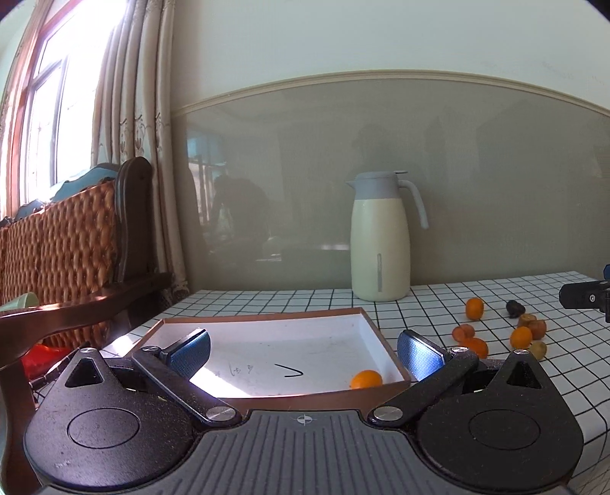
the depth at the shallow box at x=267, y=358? It's 39.1 cm away.
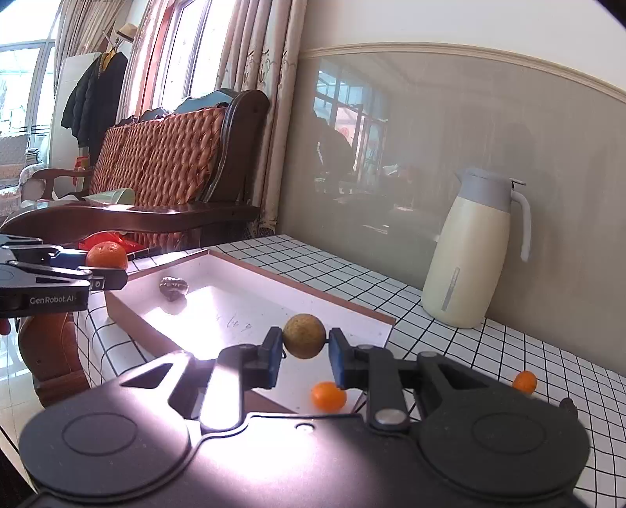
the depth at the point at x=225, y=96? It's 78.0 cm away.
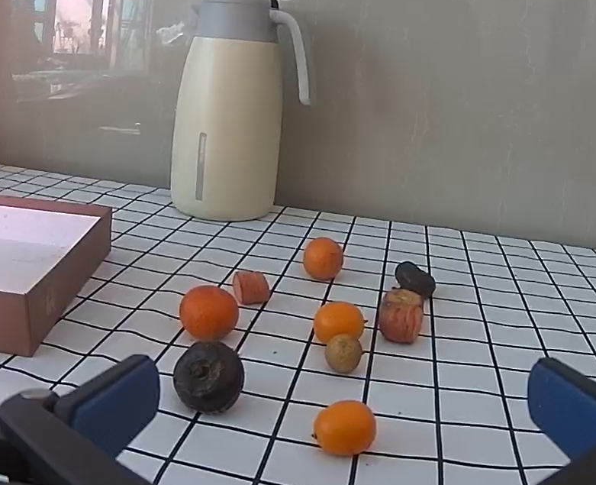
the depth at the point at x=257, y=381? It's 36.5 cm away.
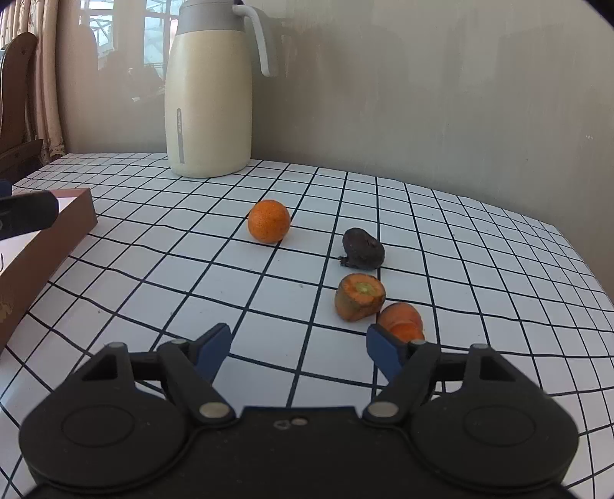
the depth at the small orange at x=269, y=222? It's 24.6 cm away.
